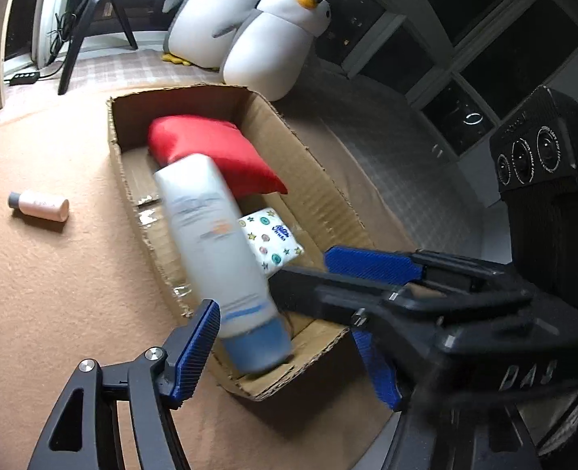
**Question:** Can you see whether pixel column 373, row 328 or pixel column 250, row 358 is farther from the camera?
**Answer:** pixel column 250, row 358

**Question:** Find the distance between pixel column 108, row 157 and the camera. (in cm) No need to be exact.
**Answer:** 18 cm

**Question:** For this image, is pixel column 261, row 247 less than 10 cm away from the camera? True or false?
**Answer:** false

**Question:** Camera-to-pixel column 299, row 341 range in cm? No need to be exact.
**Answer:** 18 cm

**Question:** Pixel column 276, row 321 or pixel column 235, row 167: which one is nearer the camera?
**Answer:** pixel column 276, row 321

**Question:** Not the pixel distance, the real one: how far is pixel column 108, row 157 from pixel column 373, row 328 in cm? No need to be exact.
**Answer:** 25 cm

